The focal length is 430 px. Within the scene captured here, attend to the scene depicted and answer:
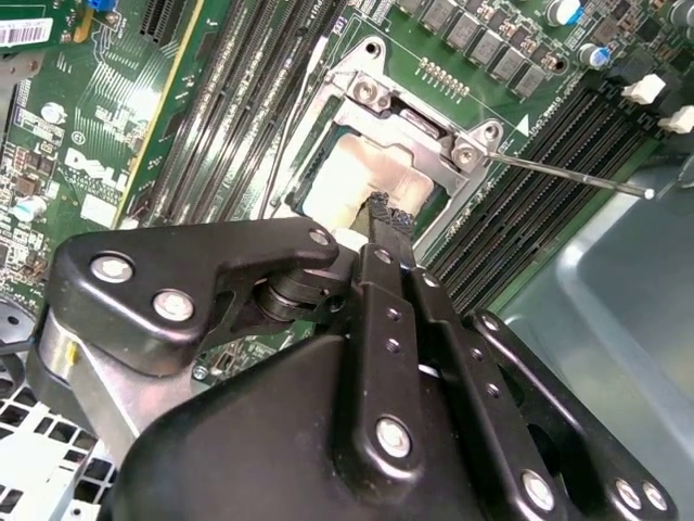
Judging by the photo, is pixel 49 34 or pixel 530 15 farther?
pixel 530 15

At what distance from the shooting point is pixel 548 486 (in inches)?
2.61

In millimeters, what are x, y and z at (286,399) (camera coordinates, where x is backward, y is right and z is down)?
(-68, -9, 22)

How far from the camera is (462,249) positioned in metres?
0.193

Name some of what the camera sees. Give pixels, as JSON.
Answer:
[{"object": "lever", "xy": [563, 174]}]

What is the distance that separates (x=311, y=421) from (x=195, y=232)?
46mm

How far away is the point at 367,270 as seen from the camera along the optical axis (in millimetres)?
110

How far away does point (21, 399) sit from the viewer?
9.49 inches

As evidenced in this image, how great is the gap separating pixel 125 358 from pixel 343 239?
79 millimetres

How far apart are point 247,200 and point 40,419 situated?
18.3 cm

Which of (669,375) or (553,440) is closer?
(553,440)

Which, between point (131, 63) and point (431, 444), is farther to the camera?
point (131, 63)

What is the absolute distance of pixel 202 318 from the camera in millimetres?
70

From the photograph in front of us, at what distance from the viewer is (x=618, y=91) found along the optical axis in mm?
151

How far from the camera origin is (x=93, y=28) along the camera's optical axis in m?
0.150

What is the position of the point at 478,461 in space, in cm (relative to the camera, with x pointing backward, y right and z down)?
(-7.1, 2.2, 3.4)

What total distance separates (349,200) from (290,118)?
39 mm

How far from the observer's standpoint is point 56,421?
242mm
